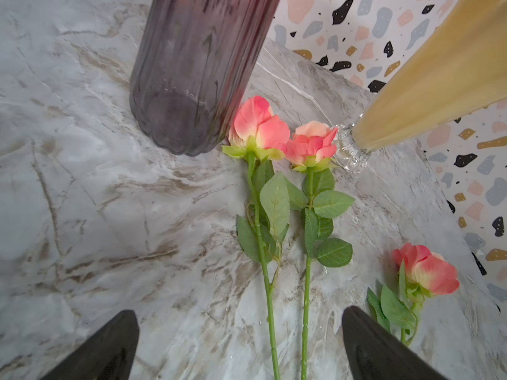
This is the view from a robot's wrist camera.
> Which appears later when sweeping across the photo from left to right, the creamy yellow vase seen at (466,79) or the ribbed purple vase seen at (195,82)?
The creamy yellow vase.
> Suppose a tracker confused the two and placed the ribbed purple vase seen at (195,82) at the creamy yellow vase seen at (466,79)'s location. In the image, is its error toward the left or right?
Right.
